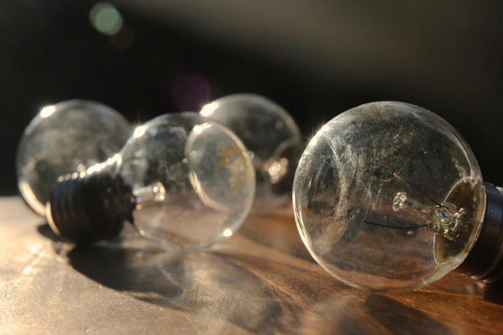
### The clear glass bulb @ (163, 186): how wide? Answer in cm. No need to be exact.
Around 5 cm across.

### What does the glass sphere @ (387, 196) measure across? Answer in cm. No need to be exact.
It measures about 6 cm.

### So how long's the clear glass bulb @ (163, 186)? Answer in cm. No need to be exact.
I'd say 8 cm.

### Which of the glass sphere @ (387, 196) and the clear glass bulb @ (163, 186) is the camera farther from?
The clear glass bulb is further away.

